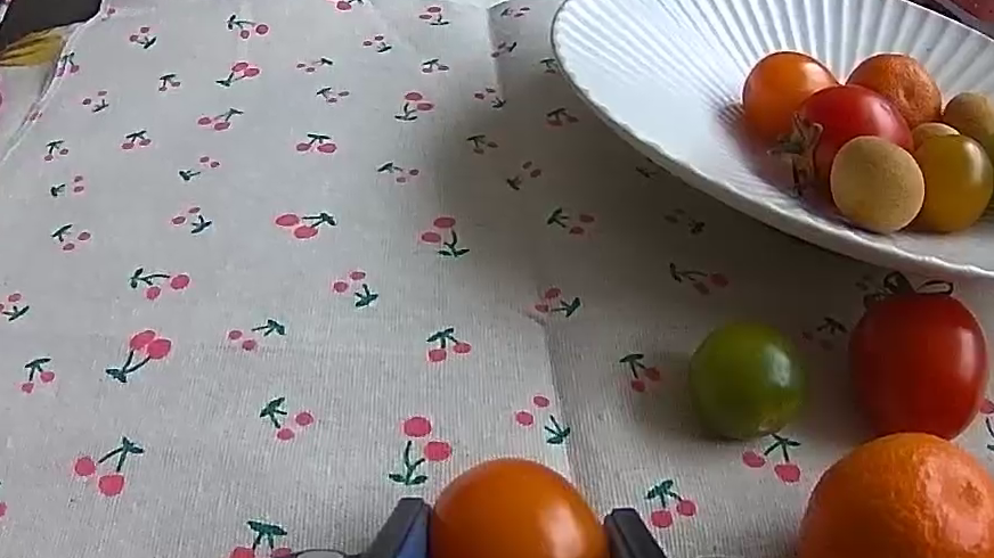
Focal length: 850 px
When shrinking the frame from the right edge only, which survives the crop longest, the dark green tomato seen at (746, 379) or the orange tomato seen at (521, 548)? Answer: The orange tomato.
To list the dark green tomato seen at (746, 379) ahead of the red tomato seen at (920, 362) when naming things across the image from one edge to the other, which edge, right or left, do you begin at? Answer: Left.
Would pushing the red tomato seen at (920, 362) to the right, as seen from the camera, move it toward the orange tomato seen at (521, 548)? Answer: No.
